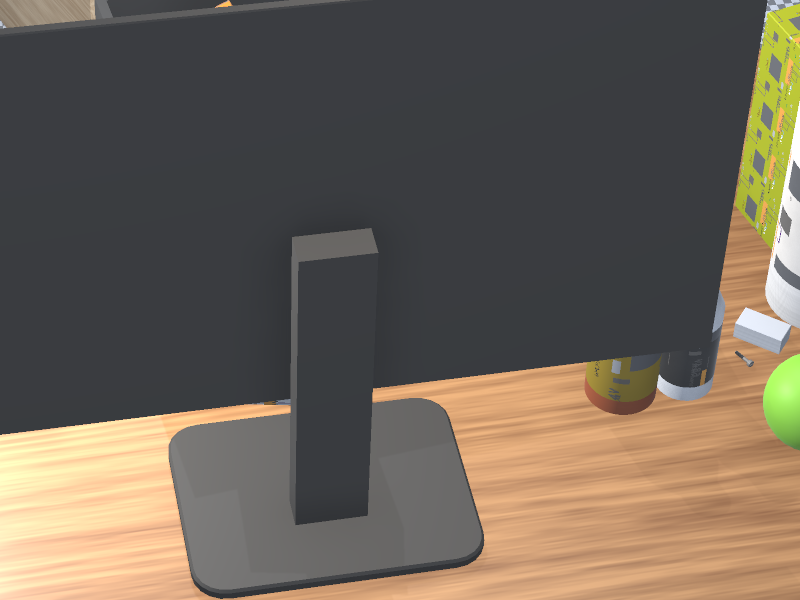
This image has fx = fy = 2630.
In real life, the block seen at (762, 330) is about 0.04 meters long.
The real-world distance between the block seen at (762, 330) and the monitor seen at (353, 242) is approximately 0.47 meters.
